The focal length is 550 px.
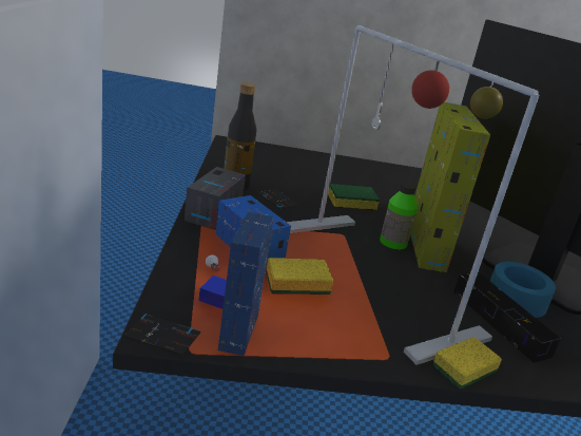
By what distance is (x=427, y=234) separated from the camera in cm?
101.0

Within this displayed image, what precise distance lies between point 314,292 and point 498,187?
490mm

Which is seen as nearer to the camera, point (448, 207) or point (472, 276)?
point (472, 276)

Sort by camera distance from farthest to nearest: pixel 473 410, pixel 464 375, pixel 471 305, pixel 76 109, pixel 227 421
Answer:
1. pixel 473 410
2. pixel 227 421
3. pixel 76 109
4. pixel 471 305
5. pixel 464 375

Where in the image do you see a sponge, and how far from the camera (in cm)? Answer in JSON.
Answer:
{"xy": [298, 277], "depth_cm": 89.0}

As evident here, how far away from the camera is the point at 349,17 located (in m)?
1.38

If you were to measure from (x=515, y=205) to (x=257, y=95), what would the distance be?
0.73m

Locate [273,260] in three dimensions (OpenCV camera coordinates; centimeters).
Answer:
(-2.7, 7.1, 92.5)

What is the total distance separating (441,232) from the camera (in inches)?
39.26

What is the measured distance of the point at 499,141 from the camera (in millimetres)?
1099

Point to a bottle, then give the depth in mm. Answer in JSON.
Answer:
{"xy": [400, 218], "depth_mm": 1059}

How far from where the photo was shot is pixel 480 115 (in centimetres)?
71.7

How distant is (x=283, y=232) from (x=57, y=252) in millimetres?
685

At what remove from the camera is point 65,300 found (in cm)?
148.0

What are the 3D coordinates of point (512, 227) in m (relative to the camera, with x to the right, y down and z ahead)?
(0.536, 0.023, 1.277)

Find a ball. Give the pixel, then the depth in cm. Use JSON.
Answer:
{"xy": [486, 102], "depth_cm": 70.1}

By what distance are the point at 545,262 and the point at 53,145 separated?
41.80 inches

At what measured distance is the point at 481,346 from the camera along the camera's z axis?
798mm

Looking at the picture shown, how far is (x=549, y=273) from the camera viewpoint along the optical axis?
103.6cm
